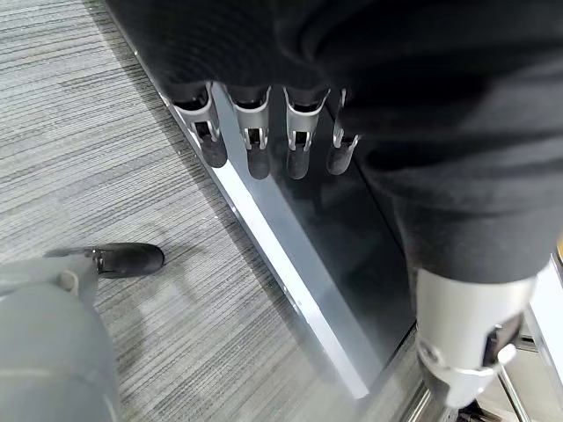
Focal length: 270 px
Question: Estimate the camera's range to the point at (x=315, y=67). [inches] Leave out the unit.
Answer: 2.4

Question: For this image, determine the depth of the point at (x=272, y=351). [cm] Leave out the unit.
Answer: 59.2

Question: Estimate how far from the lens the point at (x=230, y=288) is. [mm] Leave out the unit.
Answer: 567

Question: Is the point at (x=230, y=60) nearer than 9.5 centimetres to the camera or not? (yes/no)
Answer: yes

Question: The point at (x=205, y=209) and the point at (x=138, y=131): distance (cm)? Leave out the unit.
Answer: 18.8

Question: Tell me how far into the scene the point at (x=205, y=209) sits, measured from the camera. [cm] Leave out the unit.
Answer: 56.1

